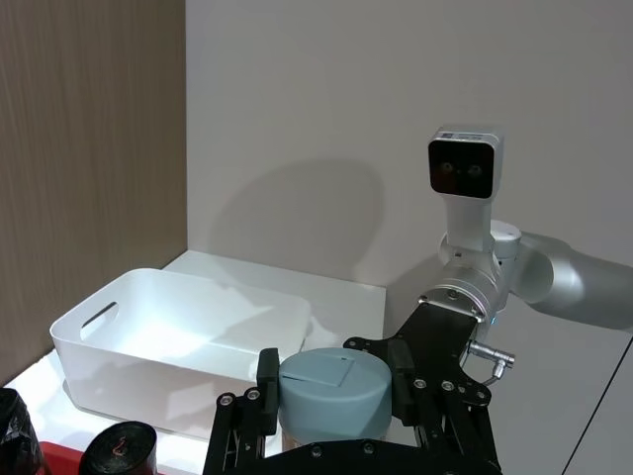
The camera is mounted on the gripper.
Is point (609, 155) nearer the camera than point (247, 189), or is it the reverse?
point (609, 155)
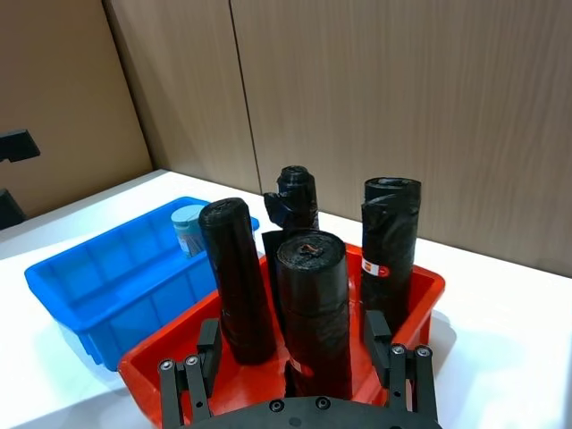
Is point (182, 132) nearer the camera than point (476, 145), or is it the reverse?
point (476, 145)
